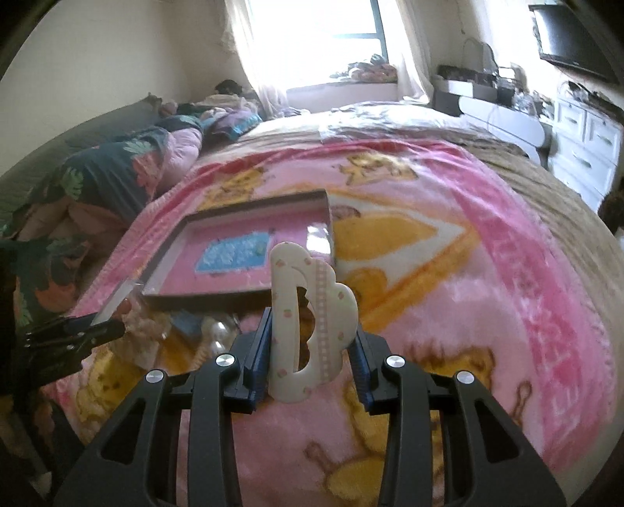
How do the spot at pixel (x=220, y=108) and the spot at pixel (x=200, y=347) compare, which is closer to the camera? The spot at pixel (x=200, y=347)
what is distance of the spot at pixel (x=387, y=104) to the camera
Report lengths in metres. 1.428 meters
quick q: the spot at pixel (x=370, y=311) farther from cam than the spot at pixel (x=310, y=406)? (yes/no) Yes
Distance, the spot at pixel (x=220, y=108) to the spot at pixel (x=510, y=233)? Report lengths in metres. 2.225 meters
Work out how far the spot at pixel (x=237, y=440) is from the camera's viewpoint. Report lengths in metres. 0.160 meters
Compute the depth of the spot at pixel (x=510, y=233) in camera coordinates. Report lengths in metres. 0.287 meters
